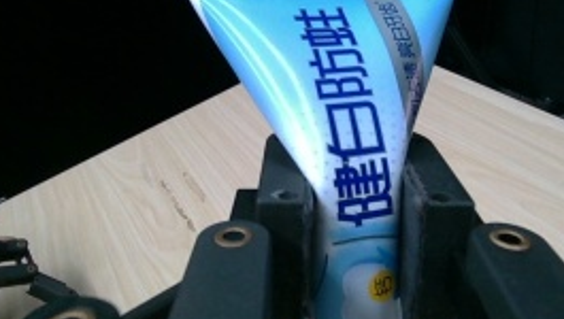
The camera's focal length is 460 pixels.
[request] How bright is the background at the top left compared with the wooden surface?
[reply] The background at the top left is nearly black, much darker than the wooden surface.
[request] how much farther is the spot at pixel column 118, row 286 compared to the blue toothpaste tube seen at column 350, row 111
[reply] 31.8 centimetres
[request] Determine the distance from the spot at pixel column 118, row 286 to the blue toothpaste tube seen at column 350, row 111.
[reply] 37.0 centimetres
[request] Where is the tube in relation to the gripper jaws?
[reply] Between the gripper jaws
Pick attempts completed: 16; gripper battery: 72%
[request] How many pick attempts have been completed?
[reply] 16 pick attempts have been completed.
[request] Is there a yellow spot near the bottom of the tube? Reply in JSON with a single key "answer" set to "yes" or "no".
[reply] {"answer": "yes"}
